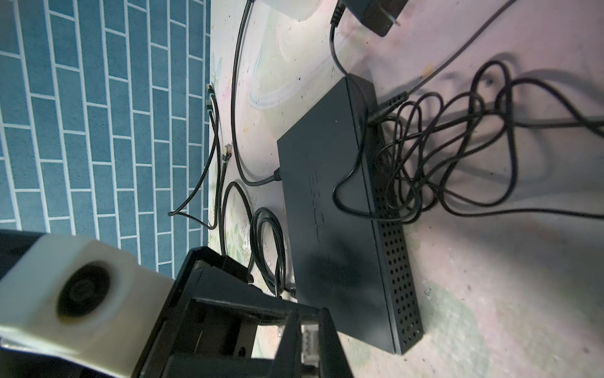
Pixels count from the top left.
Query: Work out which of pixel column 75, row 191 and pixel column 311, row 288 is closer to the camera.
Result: Pixel column 311, row 288
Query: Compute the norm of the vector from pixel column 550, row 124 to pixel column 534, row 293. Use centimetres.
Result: Roughly 6.5 centimetres
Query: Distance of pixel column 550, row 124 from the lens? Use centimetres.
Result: Roughly 8.5 centimetres
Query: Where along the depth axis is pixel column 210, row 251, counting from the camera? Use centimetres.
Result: Roughly 14.8 centimetres
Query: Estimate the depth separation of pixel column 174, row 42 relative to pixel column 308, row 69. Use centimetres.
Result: Roughly 33.2 centimetres
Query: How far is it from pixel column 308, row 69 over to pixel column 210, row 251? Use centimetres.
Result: Roughly 18.1 centimetres
